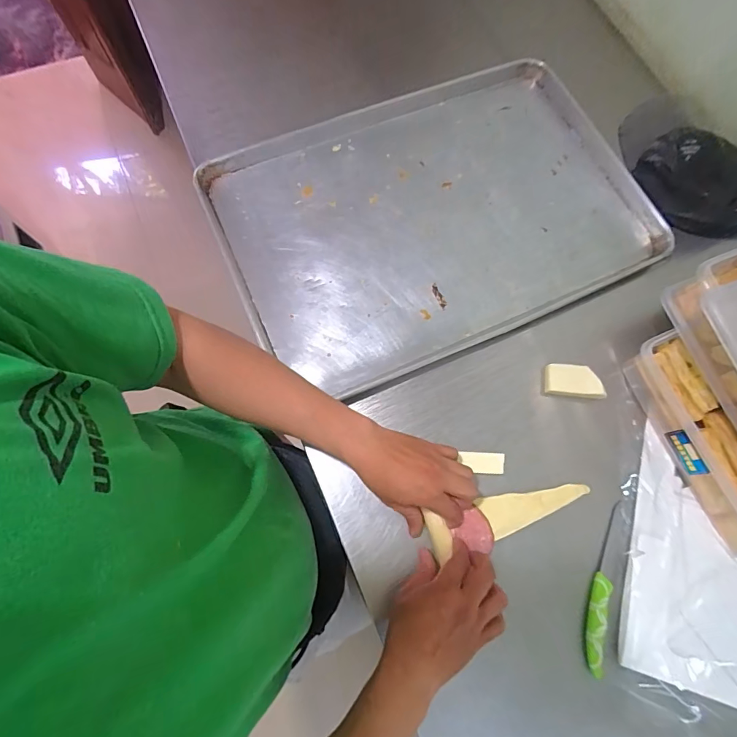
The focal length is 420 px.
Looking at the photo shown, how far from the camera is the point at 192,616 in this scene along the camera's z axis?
0.242m

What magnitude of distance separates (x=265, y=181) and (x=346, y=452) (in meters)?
0.447

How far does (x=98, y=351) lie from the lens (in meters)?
0.311

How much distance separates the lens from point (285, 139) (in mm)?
646

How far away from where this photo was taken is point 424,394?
0.554 meters

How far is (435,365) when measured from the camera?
0.565 metres

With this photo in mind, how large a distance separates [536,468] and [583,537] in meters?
0.093

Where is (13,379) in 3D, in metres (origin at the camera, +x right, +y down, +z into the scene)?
(-0.170, 0.005, 0.202)

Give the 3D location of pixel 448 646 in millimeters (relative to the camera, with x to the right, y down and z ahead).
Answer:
(76, 264, 399)

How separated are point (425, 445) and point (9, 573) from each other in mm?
371

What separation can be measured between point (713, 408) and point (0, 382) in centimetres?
69.5

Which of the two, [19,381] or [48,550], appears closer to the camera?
[48,550]

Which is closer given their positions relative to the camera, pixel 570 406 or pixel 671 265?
pixel 570 406

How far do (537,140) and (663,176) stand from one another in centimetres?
19.6

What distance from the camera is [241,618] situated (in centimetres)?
29.2

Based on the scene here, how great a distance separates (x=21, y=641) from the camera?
158 mm

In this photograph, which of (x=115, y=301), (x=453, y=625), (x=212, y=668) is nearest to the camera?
(x=212, y=668)

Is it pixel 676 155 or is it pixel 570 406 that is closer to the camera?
pixel 570 406

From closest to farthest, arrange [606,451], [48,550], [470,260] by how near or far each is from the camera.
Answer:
[48,550] < [606,451] < [470,260]

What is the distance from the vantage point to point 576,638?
47.4cm

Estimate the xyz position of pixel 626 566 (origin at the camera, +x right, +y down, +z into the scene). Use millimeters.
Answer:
(303, 233, 494)

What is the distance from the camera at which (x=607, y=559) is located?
1.641 ft

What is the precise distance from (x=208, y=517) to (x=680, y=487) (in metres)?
0.565
